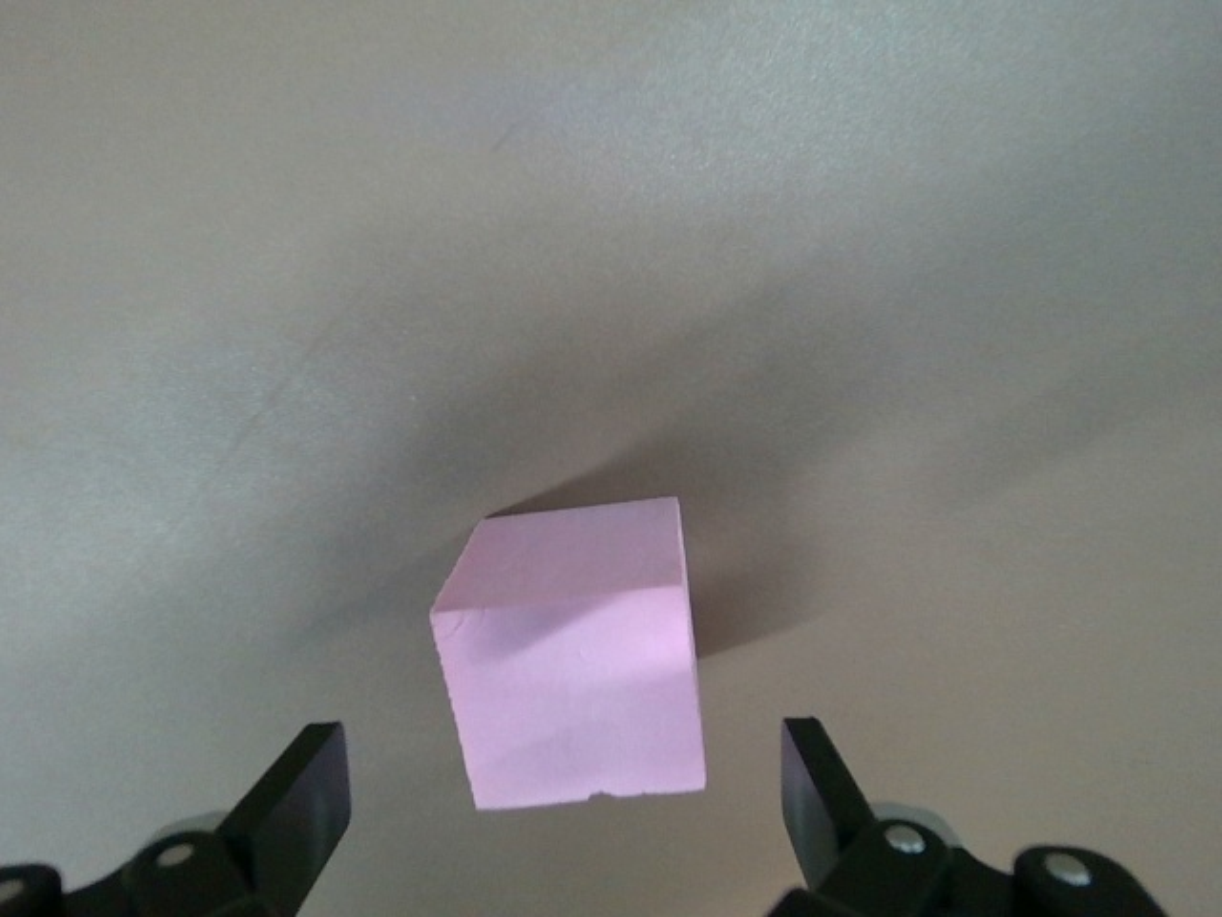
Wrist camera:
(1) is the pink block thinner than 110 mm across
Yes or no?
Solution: yes
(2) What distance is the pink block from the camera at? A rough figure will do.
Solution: 182 mm.
